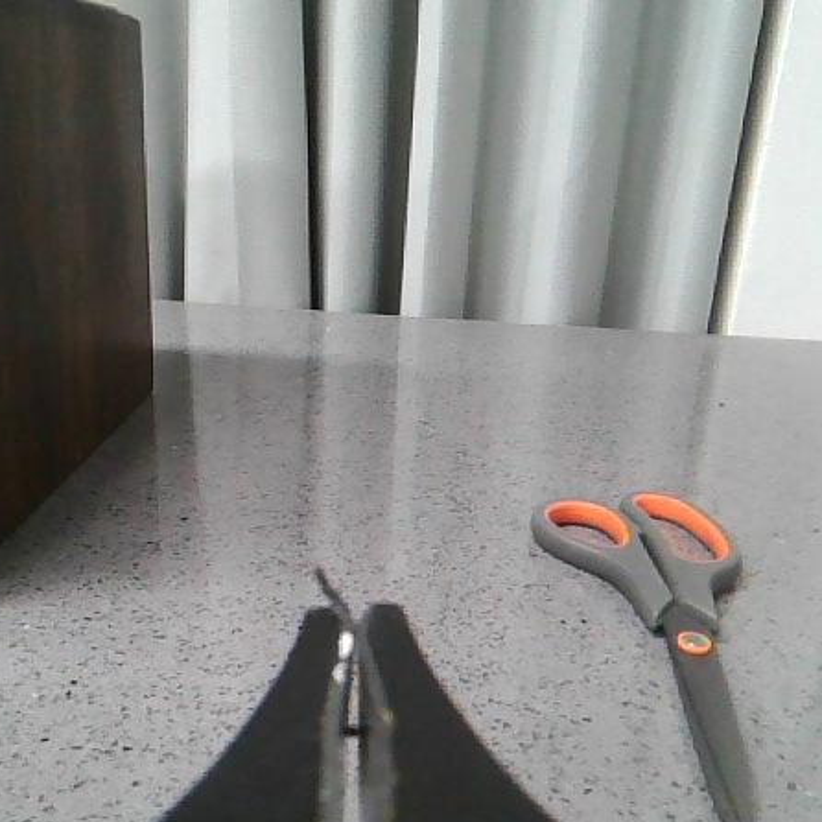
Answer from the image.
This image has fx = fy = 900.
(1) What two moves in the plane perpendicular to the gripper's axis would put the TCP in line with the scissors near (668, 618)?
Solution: right by 10.9 cm, down by 10.3 cm
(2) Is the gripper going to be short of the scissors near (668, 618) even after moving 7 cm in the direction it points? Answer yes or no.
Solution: yes
